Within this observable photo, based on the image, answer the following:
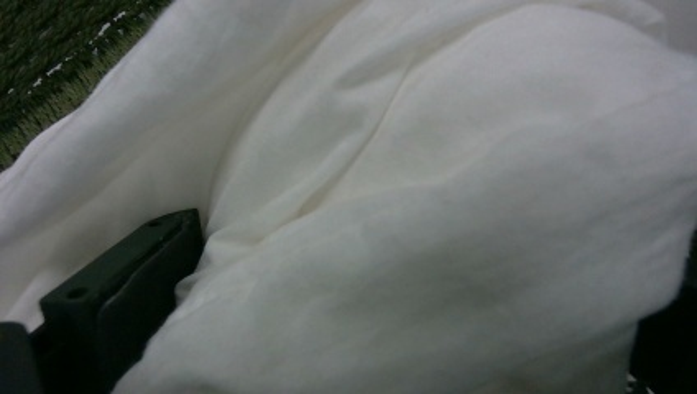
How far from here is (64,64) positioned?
23.5cm

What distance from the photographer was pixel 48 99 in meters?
0.231

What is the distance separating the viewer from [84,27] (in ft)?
0.766

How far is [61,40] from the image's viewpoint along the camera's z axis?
0.756ft

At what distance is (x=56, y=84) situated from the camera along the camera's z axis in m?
0.233

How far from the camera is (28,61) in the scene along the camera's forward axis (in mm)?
227

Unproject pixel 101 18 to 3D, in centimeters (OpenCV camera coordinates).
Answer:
(-16.5, -11.9, 23.5)

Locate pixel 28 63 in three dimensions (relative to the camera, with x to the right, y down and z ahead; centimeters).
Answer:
(-20.5, -8.6, 22.7)

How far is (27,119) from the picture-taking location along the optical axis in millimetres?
230

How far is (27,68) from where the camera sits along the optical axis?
0.745ft

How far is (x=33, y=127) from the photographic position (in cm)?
22.8
